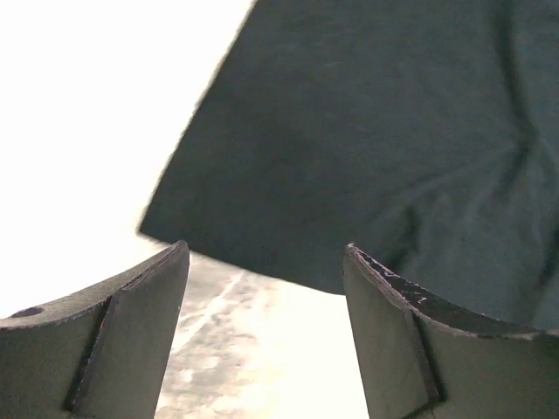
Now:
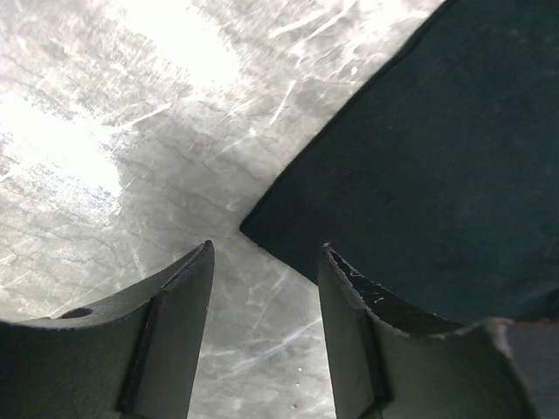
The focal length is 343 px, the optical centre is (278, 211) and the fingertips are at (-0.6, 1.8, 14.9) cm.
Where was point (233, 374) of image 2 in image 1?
[175, 350]
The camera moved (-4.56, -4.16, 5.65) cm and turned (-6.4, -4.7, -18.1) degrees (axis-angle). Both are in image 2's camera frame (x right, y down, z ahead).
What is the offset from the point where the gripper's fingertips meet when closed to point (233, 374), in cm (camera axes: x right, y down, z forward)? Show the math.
Match in image 1: (175, 350)
Lens distortion: small
With the camera's turn undone = (175, 350) rotated by (6.4, 4.7, 18.1) degrees = (178, 273)
Shift in y = 273 − 374 = -101 px
Pixels from centre = 273 − 211 = 62 px
Depth = (focal length × move down − pixels from centre × move ahead) ÷ shift = (343 × (-4.16) − 62 × 5.65) ÷ (-101) = (-1426.88 − 350.3) ÷ (-101) = -1777.18 ÷ (-101) = 17.6 cm
Right of the camera = (x − centre x) × depth ÷ focal length = (233 − 278) × 17.6 ÷ 343 = -2.3 cm
Down from the camera = (y − centre y) × depth ÷ focal length = (374 − 211) × 17.6 ÷ 343 = 8.4 cm
Offset = (right, down, depth) − fingertips = (-2.3, 8.4, 17.6) − (-0.6, 1.8, 14.9) = (-1.7, 6.6, 2.7) cm
Between the fingers? no
